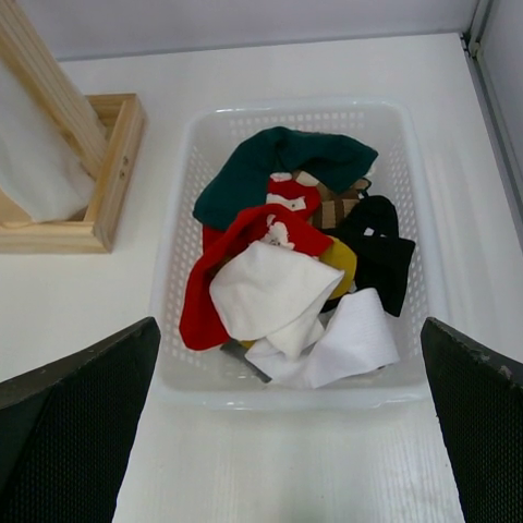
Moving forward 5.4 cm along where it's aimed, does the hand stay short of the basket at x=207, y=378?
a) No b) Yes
b)

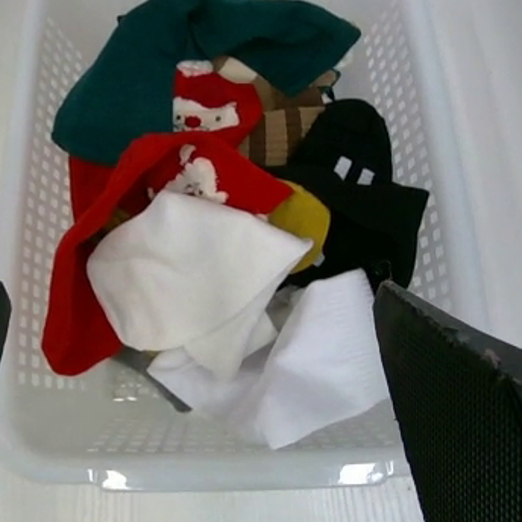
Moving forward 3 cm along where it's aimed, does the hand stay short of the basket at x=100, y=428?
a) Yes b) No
a)

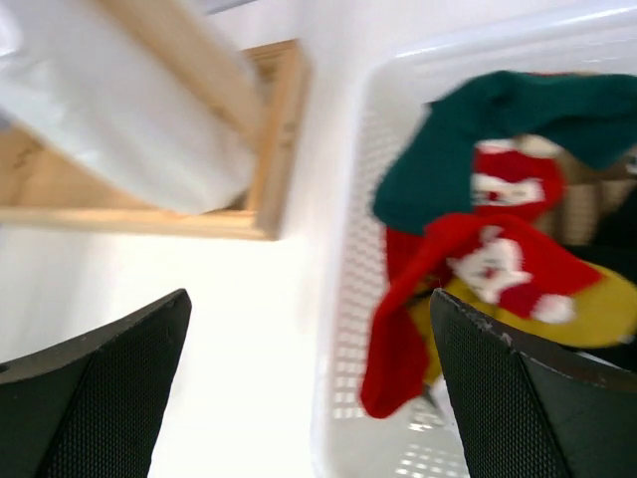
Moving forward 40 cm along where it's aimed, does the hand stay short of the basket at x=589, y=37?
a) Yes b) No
b)

